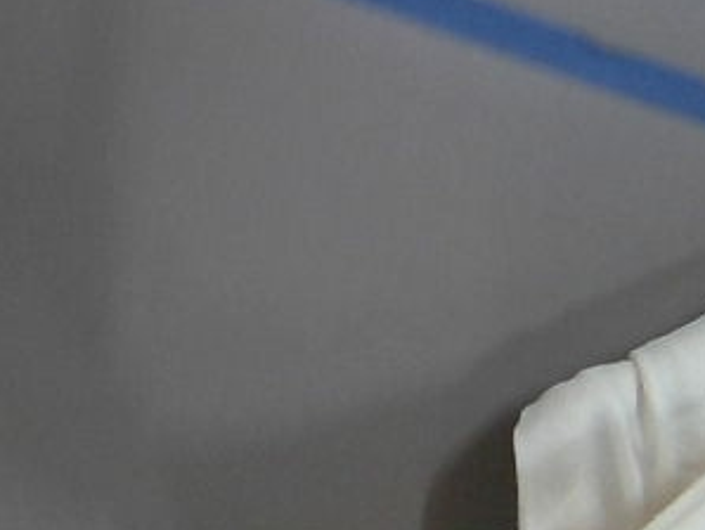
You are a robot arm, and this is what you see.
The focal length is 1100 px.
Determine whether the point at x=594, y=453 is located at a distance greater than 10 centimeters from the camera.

Yes.

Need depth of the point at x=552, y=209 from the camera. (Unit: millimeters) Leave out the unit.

247

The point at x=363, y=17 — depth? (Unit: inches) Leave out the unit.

9.1

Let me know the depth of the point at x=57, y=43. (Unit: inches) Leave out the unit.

8.2

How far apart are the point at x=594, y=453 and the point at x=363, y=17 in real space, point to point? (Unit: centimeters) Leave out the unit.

10.4

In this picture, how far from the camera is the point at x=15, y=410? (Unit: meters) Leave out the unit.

0.205

